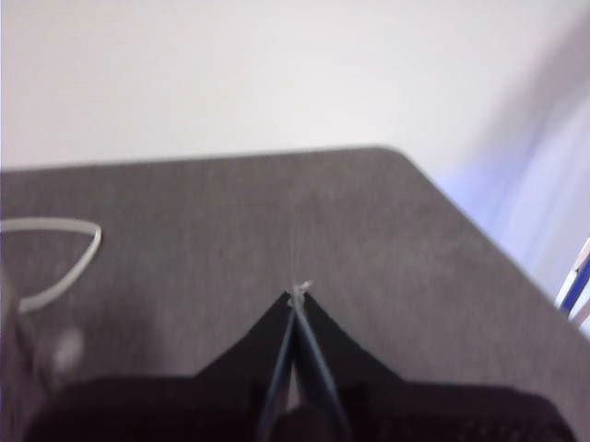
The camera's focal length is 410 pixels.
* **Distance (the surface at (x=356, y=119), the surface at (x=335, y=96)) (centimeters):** 6.5
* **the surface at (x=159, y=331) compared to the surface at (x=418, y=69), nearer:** surface at (x=159, y=331)
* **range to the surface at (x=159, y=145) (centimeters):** 72.0
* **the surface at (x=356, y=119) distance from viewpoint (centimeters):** 78.2
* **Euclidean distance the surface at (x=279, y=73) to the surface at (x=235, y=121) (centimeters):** 11.2
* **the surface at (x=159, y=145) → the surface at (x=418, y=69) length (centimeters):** 48.0
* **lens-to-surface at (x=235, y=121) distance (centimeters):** 72.9
